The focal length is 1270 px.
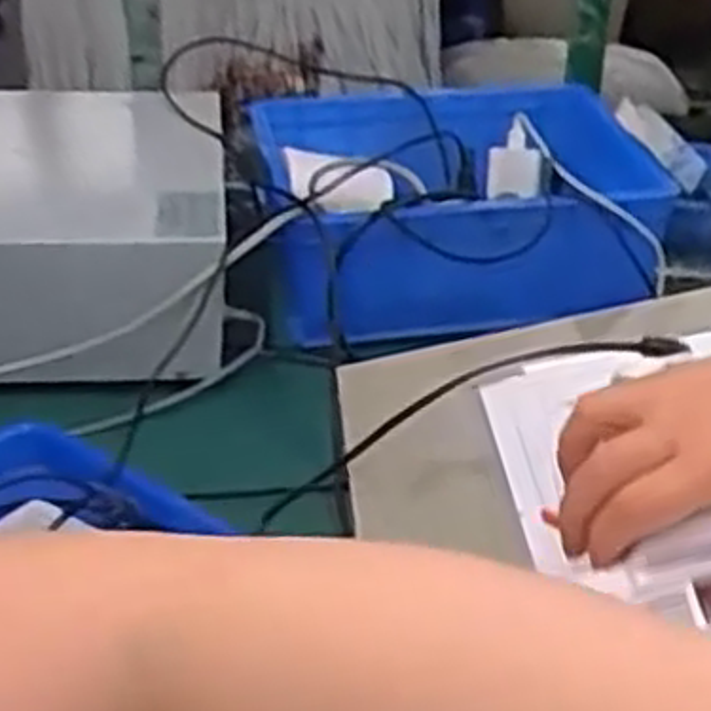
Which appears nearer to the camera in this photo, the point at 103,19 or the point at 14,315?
the point at 14,315

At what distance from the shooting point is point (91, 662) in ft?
0.898

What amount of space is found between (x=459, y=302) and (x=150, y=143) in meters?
0.311

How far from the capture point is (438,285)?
3.376ft

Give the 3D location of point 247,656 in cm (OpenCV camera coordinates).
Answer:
(-2.4, 6.5, 27.2)

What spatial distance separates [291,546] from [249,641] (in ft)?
0.113

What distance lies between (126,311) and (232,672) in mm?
730

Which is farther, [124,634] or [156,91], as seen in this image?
[156,91]

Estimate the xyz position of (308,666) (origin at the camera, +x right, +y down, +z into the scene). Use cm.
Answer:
(-1.0, 6.8, 27.2)

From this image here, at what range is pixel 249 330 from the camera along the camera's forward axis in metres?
1.068

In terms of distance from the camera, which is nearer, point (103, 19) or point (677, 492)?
point (677, 492)

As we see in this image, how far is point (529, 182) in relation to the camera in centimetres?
116.9

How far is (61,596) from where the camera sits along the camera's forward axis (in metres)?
0.280

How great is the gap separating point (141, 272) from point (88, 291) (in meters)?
0.046

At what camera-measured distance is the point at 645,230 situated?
108.0cm

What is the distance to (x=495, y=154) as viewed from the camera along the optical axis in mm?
1177

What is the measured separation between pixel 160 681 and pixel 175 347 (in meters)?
0.747

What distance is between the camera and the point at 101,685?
0.894 feet

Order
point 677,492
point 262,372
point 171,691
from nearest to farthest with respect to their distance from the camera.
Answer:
point 171,691 → point 677,492 → point 262,372

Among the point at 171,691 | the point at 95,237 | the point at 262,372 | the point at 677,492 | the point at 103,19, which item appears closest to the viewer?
the point at 171,691

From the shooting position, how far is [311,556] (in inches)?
11.67

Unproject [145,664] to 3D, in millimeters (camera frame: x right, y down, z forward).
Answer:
(-46, 67, 273)

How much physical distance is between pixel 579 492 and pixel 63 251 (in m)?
0.566
